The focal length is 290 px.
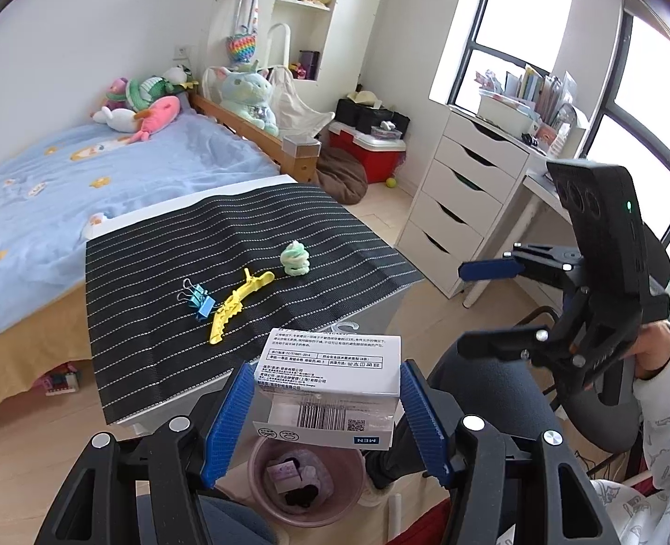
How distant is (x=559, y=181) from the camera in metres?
0.16

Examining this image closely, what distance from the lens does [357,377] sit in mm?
113

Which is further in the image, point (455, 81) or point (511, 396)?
point (455, 81)

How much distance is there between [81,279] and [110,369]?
1.026 ft

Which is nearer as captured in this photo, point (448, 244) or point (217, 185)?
point (217, 185)

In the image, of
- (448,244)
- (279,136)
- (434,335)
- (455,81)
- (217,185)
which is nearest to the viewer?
(217,185)

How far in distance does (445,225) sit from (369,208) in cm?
55.3

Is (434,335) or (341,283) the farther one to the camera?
(434,335)

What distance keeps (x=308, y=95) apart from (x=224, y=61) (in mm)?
554

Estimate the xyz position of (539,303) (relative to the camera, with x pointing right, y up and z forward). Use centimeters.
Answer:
(113.3, -14.5, 128.9)

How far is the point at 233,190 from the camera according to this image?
478 mm

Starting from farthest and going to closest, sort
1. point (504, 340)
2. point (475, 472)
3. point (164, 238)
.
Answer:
point (164, 238), point (504, 340), point (475, 472)

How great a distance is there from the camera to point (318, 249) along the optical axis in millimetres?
398

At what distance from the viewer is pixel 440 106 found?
1414 millimetres

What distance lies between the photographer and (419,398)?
0.09 meters

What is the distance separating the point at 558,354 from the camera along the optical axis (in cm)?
11.1

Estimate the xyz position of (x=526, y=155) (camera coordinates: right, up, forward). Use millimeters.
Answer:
(597, 378, 703)

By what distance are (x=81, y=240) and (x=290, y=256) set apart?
0.45m

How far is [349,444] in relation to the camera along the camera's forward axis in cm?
12.0

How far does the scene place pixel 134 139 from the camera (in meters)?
0.81

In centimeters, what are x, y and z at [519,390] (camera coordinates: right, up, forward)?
(21.1, -12.7, 25.7)

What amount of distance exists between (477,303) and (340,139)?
120.6 centimetres

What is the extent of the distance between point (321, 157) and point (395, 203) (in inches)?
20.04
